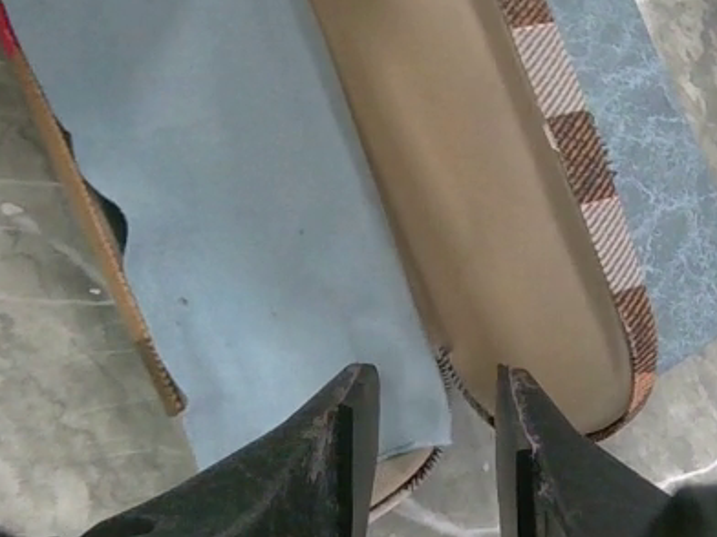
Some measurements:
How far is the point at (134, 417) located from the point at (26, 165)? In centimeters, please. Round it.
6 centimeters or so.
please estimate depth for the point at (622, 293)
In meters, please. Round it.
The depth is 0.13 meters.
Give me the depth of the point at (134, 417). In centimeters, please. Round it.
18 centimeters or so.
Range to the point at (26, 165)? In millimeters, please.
178 millimeters from the camera.
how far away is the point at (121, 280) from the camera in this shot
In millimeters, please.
Its depth is about 161 millimeters.
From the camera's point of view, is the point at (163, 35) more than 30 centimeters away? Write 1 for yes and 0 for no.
0
